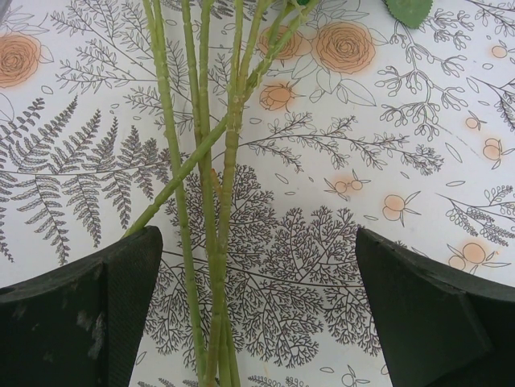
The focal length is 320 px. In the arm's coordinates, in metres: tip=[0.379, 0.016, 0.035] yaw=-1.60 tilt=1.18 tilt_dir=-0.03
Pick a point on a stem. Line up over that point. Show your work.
Stem: pixel (158, 39)
Spot straight below the gripper: (257, 241)
Gap right in the picture ≈ -0.066 m
Gap up in the picture ≈ 0.129 m
Picture right, in the arm's axes = (cos(yaw), sin(yaw)) = (cos(-1.60), sin(-1.60)) = (-0.029, -1.000)
Picture up, in the arm's axes = (-sin(yaw), cos(yaw)) = (1.000, -0.029)
Move = gap right * picture right + gap up * picture up = -0.066 * (-0.029, -1.000) + 0.129 * (1.000, -0.029) = (0.131, 0.062) m
New position = tip + move = (0.379, 0.016) + (0.131, 0.062) = (0.510, 0.078) m
Length of the move = sqrt(0.131^2 + 0.062^2) = 0.145 m
Lined up to begin with (within 0.02 m)? 0.145 >= 0.02, so no
